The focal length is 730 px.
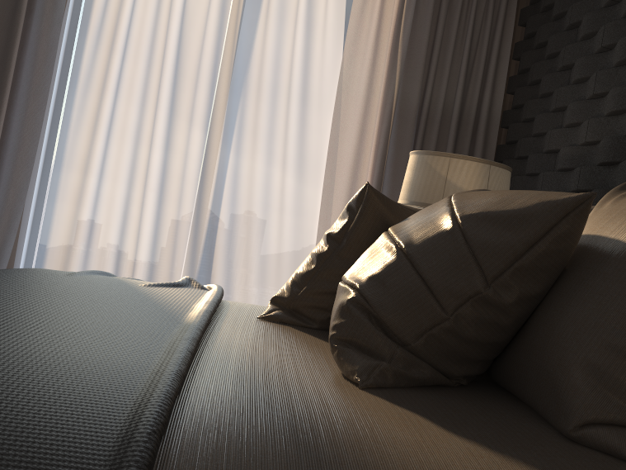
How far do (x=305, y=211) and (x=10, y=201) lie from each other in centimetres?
148

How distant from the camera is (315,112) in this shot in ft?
13.1

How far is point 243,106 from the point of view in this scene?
12.8ft

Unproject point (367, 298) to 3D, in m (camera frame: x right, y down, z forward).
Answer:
(0.10, 0.11, 1.31)

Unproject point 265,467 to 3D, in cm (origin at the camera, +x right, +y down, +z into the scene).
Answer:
(-5, 26, 83)

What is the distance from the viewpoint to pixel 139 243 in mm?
3875

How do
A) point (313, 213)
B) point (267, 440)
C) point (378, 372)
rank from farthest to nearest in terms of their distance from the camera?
1. point (313, 213)
2. point (378, 372)
3. point (267, 440)

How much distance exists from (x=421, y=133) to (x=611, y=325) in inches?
120

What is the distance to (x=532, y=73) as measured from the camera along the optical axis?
3693 millimetres

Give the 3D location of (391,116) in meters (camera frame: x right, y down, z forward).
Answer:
(0.44, -0.65, 3.99)

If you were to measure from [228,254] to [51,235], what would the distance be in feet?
2.92

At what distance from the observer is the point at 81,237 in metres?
3.82

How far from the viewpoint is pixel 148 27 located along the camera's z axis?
3.78 metres

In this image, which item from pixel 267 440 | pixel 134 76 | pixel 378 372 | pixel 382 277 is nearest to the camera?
pixel 267 440

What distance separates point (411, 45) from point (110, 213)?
6.21 ft

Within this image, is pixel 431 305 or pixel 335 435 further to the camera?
pixel 431 305

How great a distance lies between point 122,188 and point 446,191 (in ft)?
5.94

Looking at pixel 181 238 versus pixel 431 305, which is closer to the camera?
pixel 431 305

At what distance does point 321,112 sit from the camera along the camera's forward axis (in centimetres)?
401

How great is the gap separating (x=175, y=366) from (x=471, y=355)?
1.85ft

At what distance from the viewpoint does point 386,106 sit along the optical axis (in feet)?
13.1

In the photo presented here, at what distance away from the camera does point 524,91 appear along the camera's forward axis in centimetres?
381

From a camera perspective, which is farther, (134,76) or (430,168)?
(134,76)
